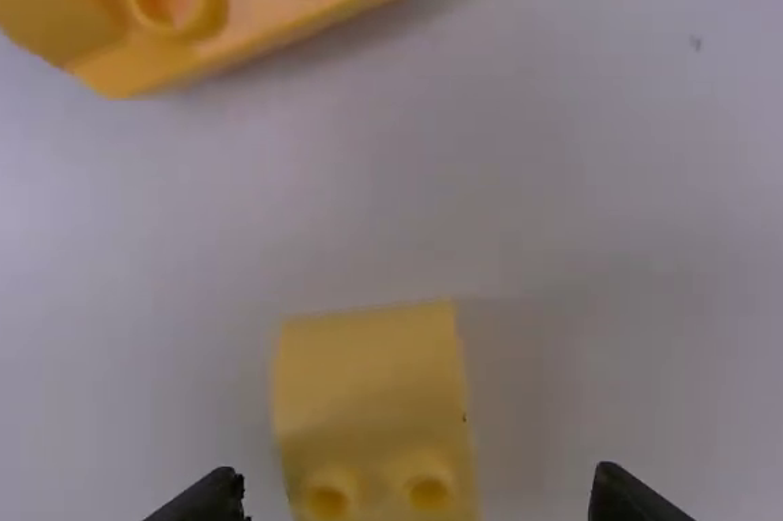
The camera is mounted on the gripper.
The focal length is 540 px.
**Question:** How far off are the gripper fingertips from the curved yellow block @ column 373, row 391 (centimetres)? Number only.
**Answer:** 2.7

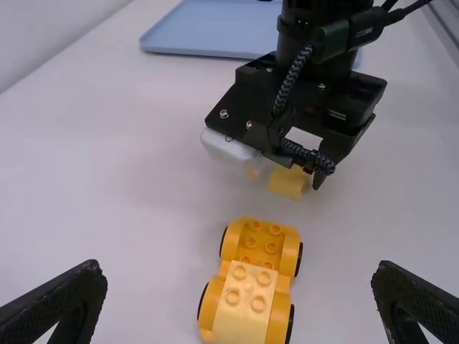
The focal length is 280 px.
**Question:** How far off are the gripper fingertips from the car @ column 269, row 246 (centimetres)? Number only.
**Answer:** 12.4

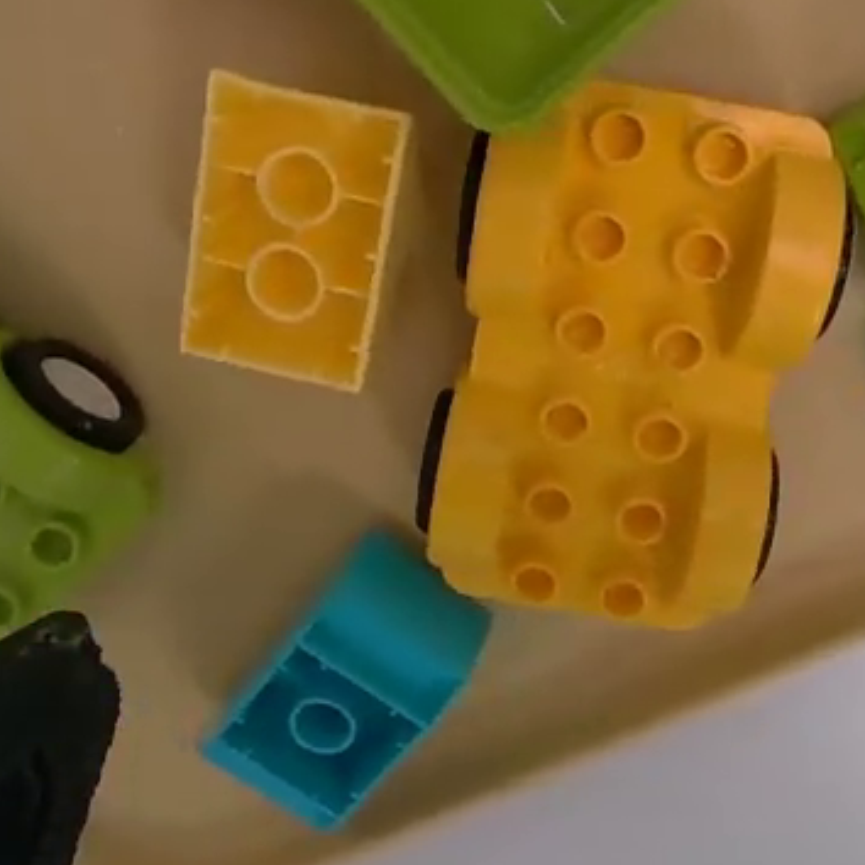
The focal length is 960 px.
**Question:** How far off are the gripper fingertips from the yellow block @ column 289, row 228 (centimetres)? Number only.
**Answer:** 9.3

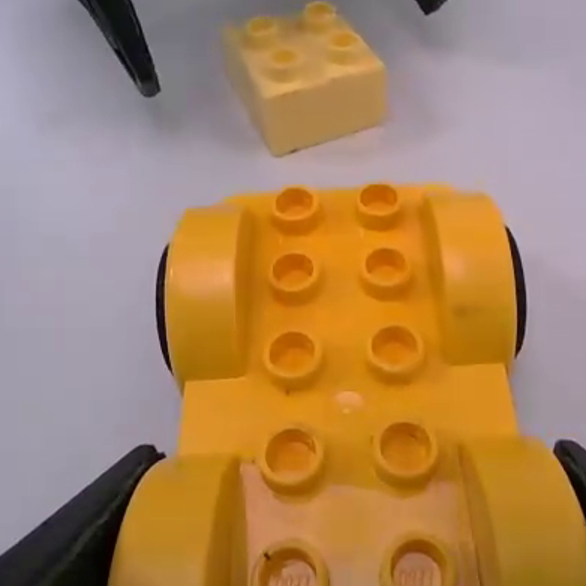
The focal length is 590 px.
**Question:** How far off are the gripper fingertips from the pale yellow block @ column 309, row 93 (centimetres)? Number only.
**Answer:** 9.2

